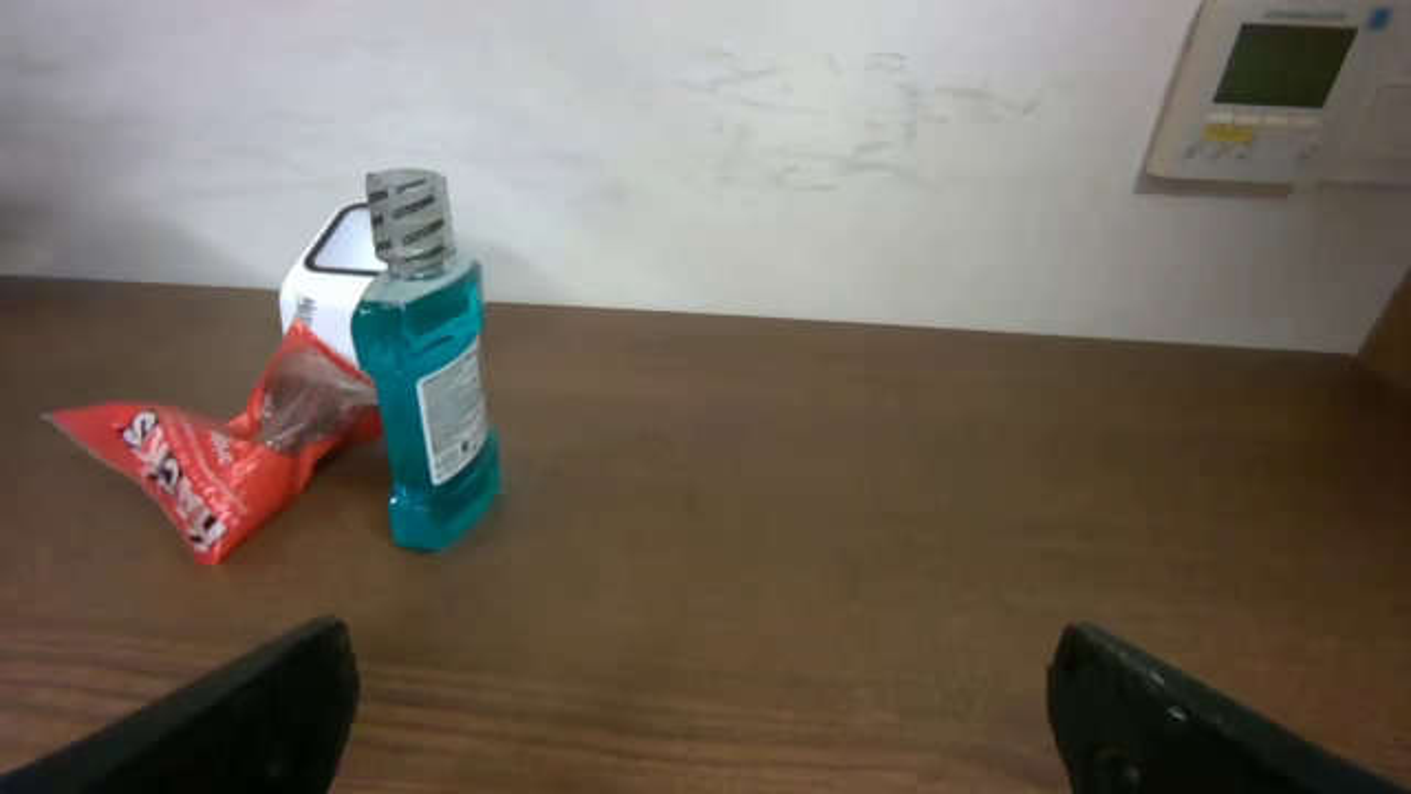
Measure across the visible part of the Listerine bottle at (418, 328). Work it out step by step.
Real span ~ 17.8 cm
Edge pixels: (403, 171), (441, 549)
Apparent span = sqrt((441 - 403)**2 + (549 - 171)**2) = 380 px
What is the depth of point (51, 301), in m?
0.589
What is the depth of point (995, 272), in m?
0.614
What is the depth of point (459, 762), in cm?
26.0
